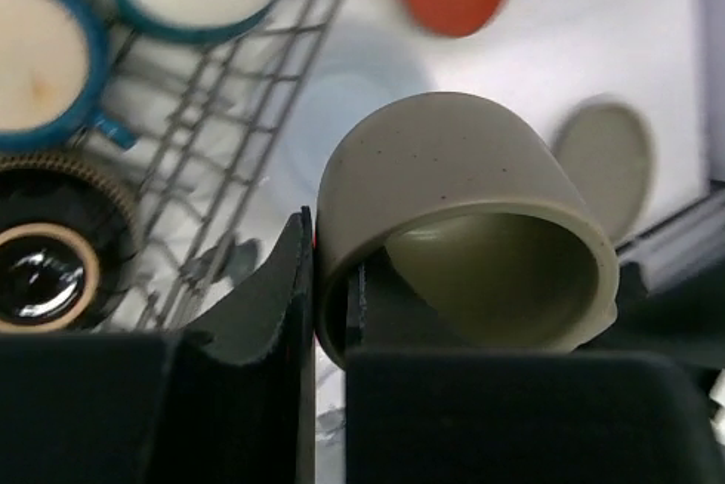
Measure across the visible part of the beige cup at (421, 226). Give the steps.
Physical span ≈ 5.7 cm
Opposite edges: (316, 232), (591, 217)
Apparent span = √((591 − 316)² + (232 − 217)²) = 275 px
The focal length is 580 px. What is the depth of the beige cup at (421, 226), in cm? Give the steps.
Distance from the camera = focal length × physical span ÷ apparent span = 580 × 5.7 ÷ 275 = 12.0 cm
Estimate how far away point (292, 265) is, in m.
0.11
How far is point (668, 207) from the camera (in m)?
0.63
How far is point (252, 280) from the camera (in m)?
0.10
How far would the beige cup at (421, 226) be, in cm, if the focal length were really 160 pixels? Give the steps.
Distance from the camera = focal length × physical span ÷ apparent span = 160 × 5.7 ÷ 275 = 3.3 cm
